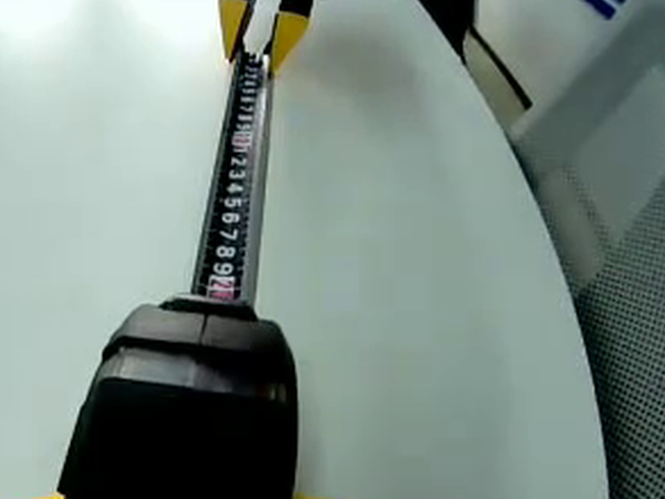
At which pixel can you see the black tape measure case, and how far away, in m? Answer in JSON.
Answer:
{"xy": [180, 470], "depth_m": 0.077}

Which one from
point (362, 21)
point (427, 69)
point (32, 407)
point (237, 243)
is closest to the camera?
point (32, 407)

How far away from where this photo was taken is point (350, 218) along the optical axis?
25.0 centimetres

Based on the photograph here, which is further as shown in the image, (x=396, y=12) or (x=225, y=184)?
(x=396, y=12)

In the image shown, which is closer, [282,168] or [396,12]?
[282,168]

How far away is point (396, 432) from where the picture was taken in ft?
0.588

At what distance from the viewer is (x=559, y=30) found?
5.067 feet

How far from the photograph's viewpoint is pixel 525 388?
20.9cm

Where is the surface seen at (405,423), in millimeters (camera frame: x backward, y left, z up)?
(-183, -32, -68)

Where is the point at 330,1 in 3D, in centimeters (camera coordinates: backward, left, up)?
(-48.1, -1.3, 27.5)

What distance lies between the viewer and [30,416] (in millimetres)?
140

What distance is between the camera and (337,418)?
17.6cm

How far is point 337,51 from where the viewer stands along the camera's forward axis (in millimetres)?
388

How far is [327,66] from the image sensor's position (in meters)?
0.362

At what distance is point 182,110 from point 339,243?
136 millimetres

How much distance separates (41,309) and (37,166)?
9.8 cm

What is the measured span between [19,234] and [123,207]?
0.054m

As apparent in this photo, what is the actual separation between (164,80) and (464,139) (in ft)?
0.714
